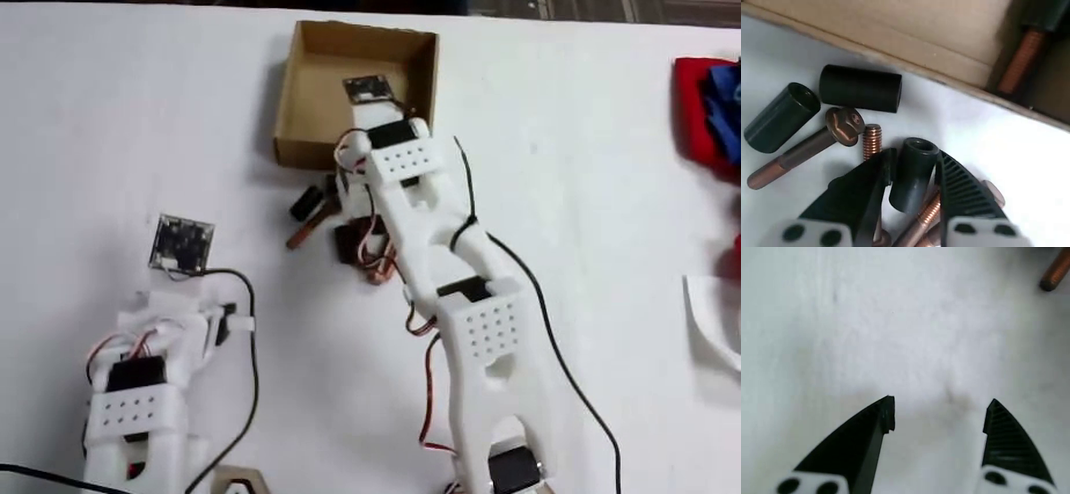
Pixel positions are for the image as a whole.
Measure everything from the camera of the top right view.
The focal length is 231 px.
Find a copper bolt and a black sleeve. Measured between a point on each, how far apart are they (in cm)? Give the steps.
Copper bolt: pixel (818, 144), depth ≈ 11.6 cm
Black sleeve: pixel (911, 180), depth ≈ 11.5 cm
Difference in the image plane ≈ 5.0 cm
Depth difference = 11.6 - 11.5 = 0.1 cm
Straight-line distance = √(difference in the image plane² + depth difference²) = √(5.0² + 0.1²) = 5.0 cm
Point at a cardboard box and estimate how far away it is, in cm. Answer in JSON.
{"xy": [895, 26], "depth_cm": 10.5}
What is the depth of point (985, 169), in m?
0.121
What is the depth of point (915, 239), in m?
0.133
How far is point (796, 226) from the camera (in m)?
0.078
